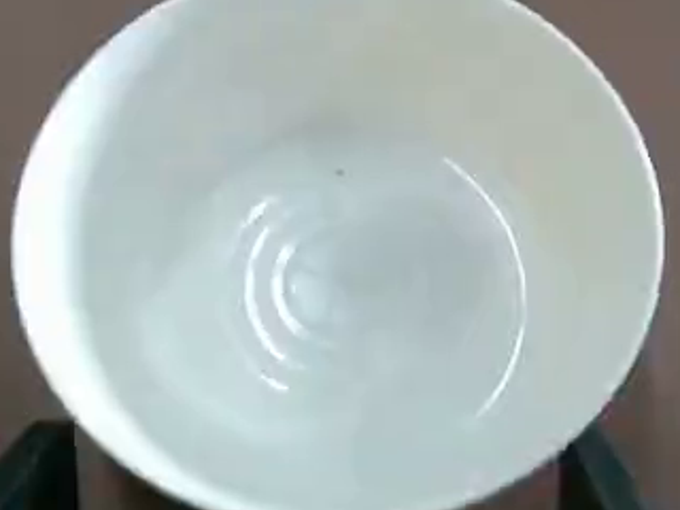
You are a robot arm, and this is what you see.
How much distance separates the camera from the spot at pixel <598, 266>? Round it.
15cm
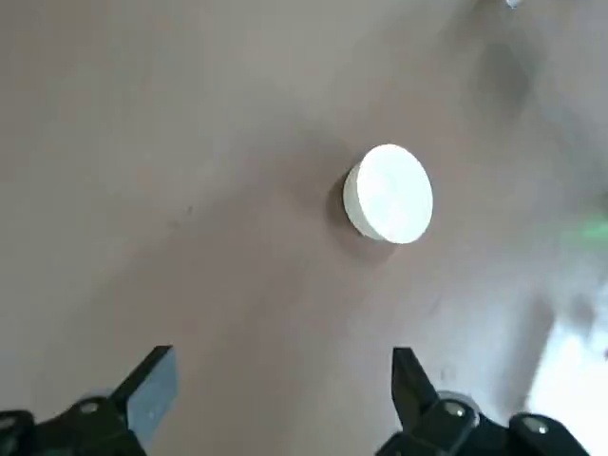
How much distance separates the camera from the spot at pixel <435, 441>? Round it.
8cm
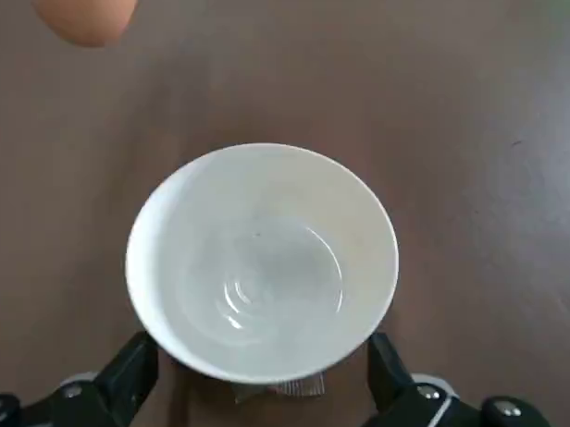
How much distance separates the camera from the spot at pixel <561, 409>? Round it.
17cm
